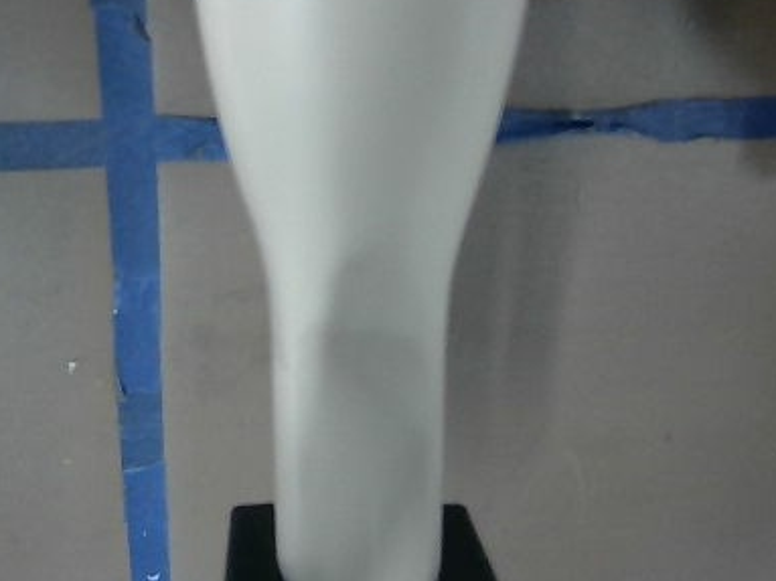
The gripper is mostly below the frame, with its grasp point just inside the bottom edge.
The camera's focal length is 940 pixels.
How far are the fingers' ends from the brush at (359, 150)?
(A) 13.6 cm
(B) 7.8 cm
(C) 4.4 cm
B
